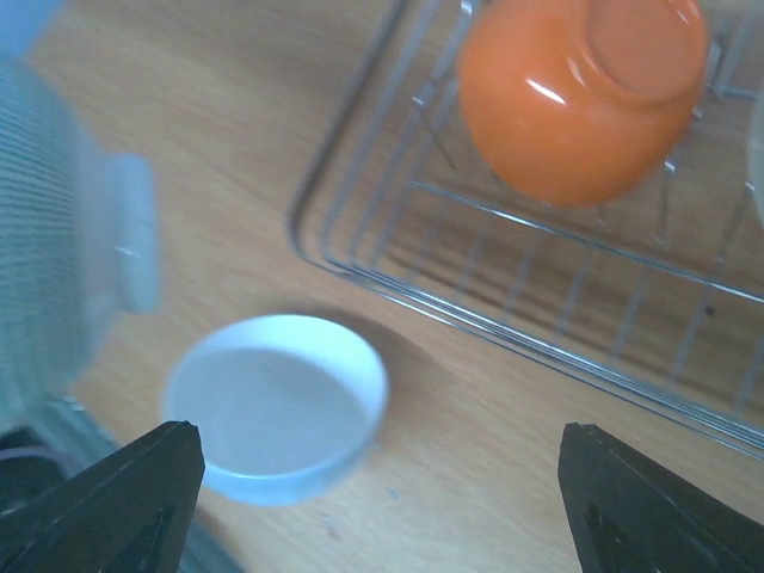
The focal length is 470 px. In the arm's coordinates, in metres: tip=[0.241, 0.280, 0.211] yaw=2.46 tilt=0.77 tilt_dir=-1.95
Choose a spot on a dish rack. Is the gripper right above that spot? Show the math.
Dish rack: pixel (633, 293)
Spot straight below the gripper: (474, 427)
Gap right in the image ≈ 0.095 m
Gap up in the image ≈ 0.075 m
Image right, in the arm's axes = (cos(yaw), sin(yaw)) = (cos(2.46), sin(2.46)) = (-0.777, 0.630)
Image up, in the arm's axes = (-sin(yaw), cos(yaw)) = (-0.630, -0.777)
Move = gap right × image right + gap up × image up = 0.095 × (-0.777, 0.630) + 0.075 × (-0.630, -0.777) = (-0.121, 0.002) m
New position = tip + move = (0.241, 0.280) + (-0.121, 0.002) = (0.120, 0.282) m
Length of the move = √((-0.121)² + 0.002²) = 0.121 m
Lined up (within 0.02 m)? 0.121 ≥ 0.02, so no
